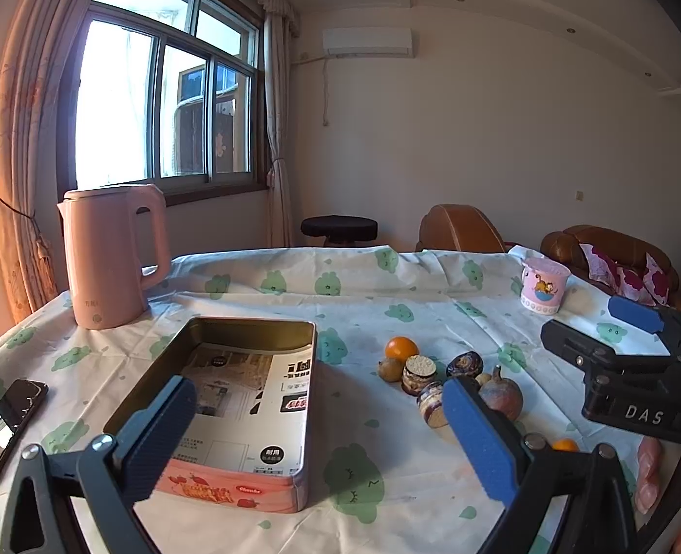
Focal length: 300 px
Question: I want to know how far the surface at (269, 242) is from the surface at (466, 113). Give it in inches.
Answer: 82.2

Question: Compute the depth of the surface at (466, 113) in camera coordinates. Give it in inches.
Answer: 84.4

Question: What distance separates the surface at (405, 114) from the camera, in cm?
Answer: 226.9

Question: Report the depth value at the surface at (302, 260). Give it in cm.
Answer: 52.3

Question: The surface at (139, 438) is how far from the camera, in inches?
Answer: 2.4

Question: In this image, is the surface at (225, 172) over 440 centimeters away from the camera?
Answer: no

